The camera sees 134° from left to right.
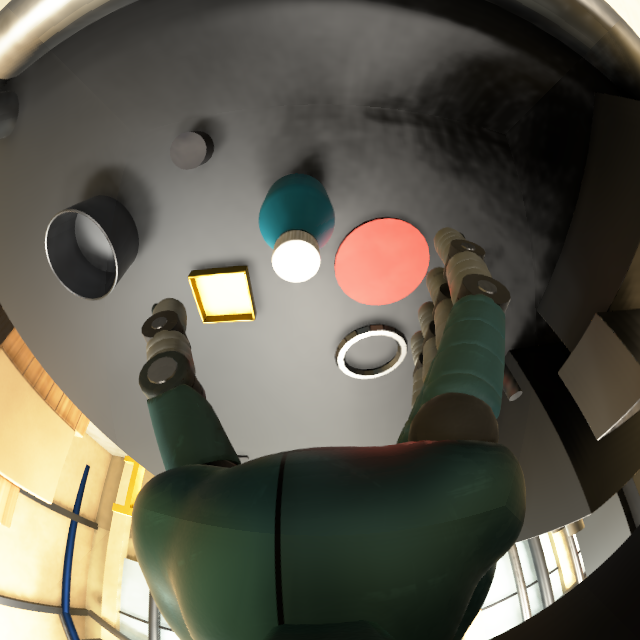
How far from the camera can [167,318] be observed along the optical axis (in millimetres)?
119

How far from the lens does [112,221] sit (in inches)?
8.67

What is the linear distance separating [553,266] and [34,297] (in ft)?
2.964

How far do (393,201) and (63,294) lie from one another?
0.505 m

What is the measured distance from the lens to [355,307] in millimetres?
367

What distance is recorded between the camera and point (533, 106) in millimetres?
186

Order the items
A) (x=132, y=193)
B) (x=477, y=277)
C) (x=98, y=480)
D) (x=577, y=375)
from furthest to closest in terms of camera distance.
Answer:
(x=98, y=480) → (x=577, y=375) → (x=132, y=193) → (x=477, y=277)

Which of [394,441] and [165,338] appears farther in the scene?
[394,441]

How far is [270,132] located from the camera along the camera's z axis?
8.71 inches

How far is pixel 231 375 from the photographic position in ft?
1.446

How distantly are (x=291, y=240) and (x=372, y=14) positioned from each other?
0.254 meters

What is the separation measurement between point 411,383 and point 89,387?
2.297 ft

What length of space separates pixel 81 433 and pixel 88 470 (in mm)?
2479

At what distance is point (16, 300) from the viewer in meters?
0.293

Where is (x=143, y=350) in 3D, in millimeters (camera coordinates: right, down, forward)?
(-295, 51, 392)

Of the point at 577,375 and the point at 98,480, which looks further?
the point at 98,480

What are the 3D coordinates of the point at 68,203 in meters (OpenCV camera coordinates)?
(-0.323, -0.150, 0.224)

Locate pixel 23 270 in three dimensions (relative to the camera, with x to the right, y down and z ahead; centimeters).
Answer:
(-50.2, -8.4, 26.2)

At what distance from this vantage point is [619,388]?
185 mm

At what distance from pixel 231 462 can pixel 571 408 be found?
0.565m

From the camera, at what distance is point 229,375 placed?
441mm

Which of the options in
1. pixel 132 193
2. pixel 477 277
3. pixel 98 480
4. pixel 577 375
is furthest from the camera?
pixel 98 480

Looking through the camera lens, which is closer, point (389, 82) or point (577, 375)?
point (389, 82)
